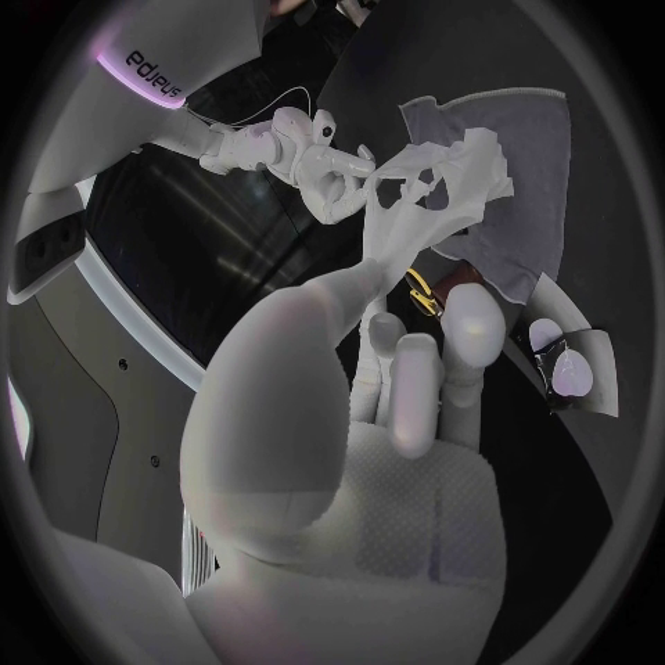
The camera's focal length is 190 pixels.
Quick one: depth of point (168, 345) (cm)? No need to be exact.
106cm.
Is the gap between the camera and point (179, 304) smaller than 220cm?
Yes.
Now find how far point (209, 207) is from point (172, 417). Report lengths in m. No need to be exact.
1.11m.
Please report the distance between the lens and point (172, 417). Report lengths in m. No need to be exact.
0.93m.
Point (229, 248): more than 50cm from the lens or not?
Yes.
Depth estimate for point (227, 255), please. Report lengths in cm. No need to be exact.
106cm.
